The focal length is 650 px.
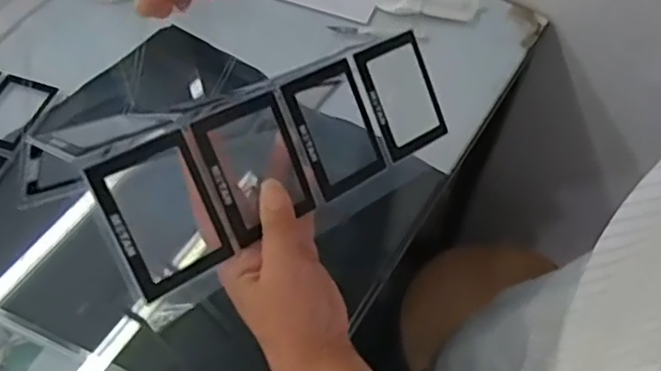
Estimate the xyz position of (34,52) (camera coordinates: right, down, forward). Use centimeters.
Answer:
(-37.8, -17.0, 83.0)

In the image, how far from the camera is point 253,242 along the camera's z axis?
1.364 ft

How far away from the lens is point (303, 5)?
2.493 ft

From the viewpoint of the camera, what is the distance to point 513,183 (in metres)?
1.100

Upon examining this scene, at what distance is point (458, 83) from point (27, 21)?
0.542 metres

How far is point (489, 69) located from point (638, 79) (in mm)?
188

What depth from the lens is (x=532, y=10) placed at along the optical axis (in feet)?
2.490

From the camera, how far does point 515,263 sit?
916 millimetres

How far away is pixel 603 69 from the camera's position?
762mm

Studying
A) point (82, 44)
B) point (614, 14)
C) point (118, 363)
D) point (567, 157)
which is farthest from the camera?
point (567, 157)

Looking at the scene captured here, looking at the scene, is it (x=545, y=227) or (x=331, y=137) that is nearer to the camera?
(x=331, y=137)

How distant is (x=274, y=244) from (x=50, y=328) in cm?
26.2

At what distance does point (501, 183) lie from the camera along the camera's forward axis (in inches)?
43.82

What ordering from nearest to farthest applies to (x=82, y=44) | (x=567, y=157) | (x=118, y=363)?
(x=118, y=363)
(x=82, y=44)
(x=567, y=157)

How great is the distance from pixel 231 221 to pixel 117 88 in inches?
14.49

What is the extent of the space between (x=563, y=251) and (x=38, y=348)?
804 millimetres

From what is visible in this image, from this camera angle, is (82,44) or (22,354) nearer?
(22,354)

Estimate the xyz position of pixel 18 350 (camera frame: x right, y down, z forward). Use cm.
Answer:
(-26.3, 13.9, 55.1)

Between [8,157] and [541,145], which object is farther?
[541,145]

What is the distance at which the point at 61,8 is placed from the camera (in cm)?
82.8

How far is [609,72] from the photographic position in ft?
2.497

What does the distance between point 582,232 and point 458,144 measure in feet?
1.511

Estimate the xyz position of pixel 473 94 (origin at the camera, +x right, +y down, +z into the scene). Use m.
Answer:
(0.152, -0.097, 0.686)
